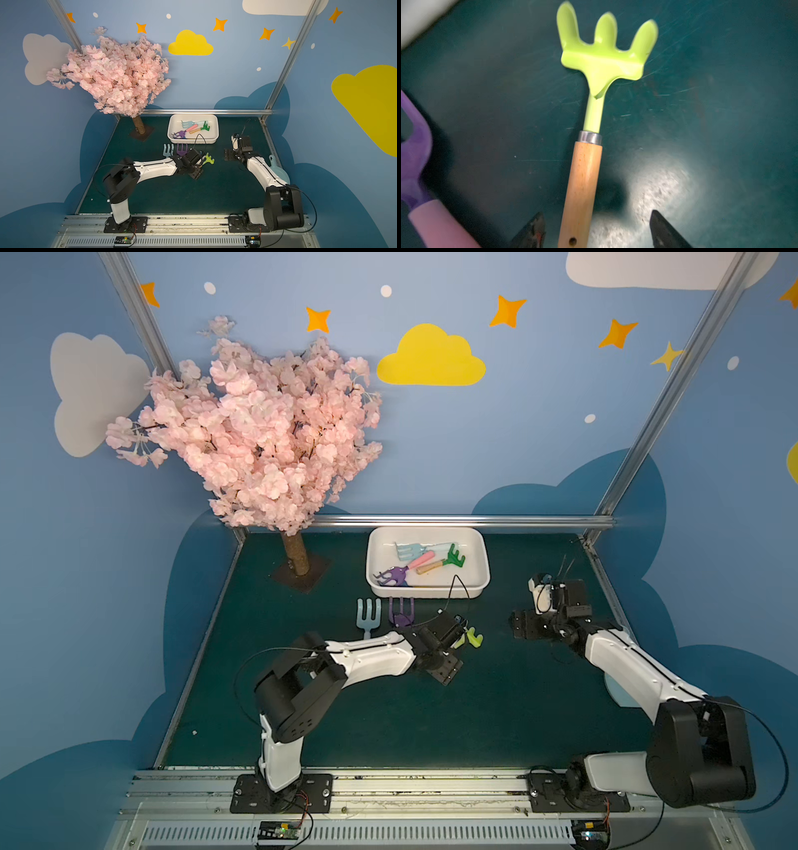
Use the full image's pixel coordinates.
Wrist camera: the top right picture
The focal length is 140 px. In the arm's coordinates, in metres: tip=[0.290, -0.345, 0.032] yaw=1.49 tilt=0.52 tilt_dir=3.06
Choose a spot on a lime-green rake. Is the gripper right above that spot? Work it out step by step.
Lime-green rake: pixel (602, 64)
Where the gripper would land: (597, 195)
Gap right in the image: about 0.005 m
Gap up in the image: about 0.104 m
Image right, in the arm's axes = (cos(yaw), sin(yaw)) = (cos(1.49), sin(1.49)) = (0.081, 0.997)
Image up, in the arm's axes = (-sin(yaw), cos(yaw)) = (-0.997, 0.081)
Move = gap right * image right + gap up * image up = 0.005 * (0.081, 0.997) + 0.104 * (-0.997, 0.081) = (-0.103, 0.013) m
New position = tip + move = (0.290, -0.345) + (-0.103, 0.013) = (0.187, -0.332) m
Distance to move = sqrt((-0.103)^2 + 0.013^2) = 0.104 m
Lined up (within 0.02 m)? 0.104 >= 0.02, so no
